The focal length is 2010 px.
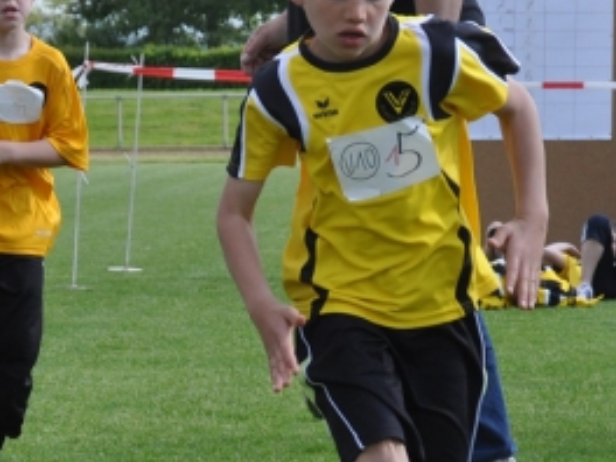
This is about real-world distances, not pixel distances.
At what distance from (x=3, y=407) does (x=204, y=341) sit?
12.4ft

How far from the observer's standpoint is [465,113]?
4.33 metres

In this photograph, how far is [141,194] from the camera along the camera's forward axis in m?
25.1

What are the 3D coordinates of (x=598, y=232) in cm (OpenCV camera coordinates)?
(180, 1, 1263)

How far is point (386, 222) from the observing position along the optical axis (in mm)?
4238

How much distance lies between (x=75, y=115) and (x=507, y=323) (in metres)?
4.76

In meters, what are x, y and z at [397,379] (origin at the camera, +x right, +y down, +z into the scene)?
(0.19, 0.31, 4.22)

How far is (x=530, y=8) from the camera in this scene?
14.4 meters

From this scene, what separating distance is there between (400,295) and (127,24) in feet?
242

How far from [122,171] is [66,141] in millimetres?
25655

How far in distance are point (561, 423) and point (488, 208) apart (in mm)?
6879

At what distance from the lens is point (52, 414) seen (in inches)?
312

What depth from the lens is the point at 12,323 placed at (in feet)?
22.0

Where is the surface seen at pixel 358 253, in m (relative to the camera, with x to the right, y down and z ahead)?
(0.11, 0.05, 4.25)

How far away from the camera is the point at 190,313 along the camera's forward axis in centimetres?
1171

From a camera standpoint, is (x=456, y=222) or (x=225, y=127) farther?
(x=225, y=127)

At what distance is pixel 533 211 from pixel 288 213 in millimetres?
17706

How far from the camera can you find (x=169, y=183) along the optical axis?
92.2 feet

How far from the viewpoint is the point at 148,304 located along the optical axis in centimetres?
1225

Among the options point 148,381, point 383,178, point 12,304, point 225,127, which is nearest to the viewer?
point 383,178

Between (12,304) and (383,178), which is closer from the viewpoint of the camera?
(383,178)

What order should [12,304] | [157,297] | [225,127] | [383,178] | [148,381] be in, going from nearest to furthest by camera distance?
1. [383,178]
2. [12,304]
3. [148,381]
4. [157,297]
5. [225,127]
